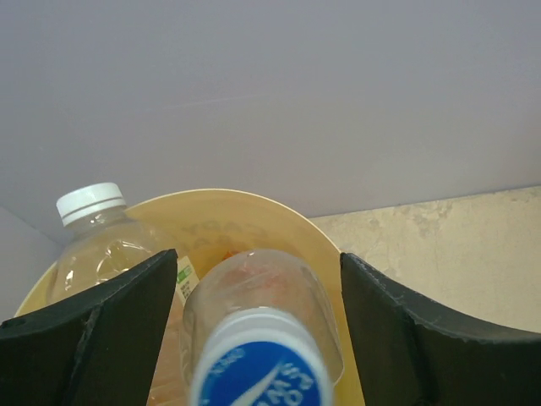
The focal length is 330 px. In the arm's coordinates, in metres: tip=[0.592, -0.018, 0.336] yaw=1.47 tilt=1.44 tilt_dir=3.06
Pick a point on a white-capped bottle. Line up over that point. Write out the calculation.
White-capped bottle: pixel (89, 245)
Where the gripper would land: (290, 367)
Offset right in the picture ~ -0.111 m
Offset up in the picture ~ 0.030 m
Picture right, in the arm's axes = (cos(yaw), sin(yaw)) = (cos(1.47), sin(1.47)) = (0.101, 0.995)
Picture up, in the arm's axes = (-sin(yaw), cos(yaw)) = (-0.995, 0.101)
Move = offset right * picture right + offset up * picture up = -0.111 * (0.101, 0.995) + 0.030 * (-0.995, 0.101) = (-0.041, -0.107) m
Goal = tip + move = (0.592, -0.018) + (-0.041, -0.107) = (0.551, -0.125) m
Distance to move = sqrt((-0.041)**2 + (-0.107)**2) = 0.115 m
Lined up to begin with (within 0.02 m)? 0.115 >= 0.02, so no
